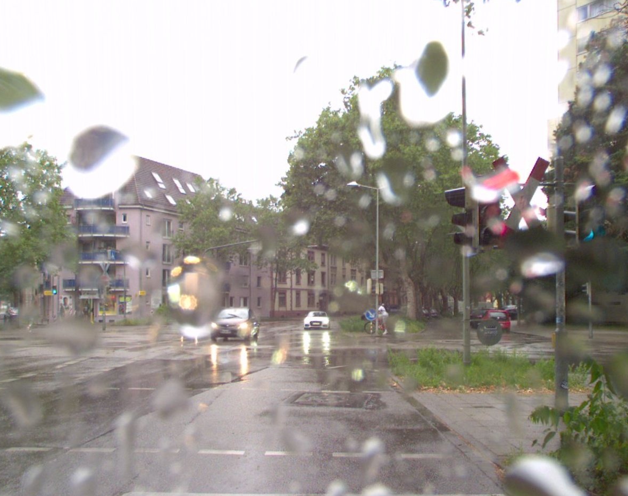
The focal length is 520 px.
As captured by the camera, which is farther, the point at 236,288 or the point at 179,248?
the point at 236,288

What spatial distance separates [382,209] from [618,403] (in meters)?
30.0

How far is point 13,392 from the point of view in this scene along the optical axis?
8.84 metres

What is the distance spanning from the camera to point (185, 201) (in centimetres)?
5649

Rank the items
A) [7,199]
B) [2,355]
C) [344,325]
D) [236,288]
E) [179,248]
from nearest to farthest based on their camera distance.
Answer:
[2,355]
[344,325]
[7,199]
[179,248]
[236,288]

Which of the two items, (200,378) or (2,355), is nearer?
(2,355)

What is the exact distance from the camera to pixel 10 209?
34049 millimetres

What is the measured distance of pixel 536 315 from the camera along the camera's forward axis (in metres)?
45.8

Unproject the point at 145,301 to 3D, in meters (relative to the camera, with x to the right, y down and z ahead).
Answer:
(-17.76, 5.66, 53.27)

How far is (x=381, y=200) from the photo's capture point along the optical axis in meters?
32.9

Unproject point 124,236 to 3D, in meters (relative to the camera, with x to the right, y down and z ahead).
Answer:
(-19.71, -1.06, 53.04)

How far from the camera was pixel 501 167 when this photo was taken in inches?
287

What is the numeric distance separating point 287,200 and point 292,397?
32.6 meters

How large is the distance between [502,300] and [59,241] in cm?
3681

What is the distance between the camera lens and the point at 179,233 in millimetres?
52633

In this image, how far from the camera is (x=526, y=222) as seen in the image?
7238 mm

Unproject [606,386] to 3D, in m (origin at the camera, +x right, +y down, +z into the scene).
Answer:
(5.46, 2.57, 9.65)

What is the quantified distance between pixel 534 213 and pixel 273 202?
5847 centimetres

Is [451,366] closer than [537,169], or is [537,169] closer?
[537,169]

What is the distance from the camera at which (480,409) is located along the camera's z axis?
6934 mm

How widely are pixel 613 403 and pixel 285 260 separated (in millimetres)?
55710

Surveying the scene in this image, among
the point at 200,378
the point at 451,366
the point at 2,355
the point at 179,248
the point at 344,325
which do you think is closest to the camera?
the point at 451,366

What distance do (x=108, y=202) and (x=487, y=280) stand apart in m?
51.5
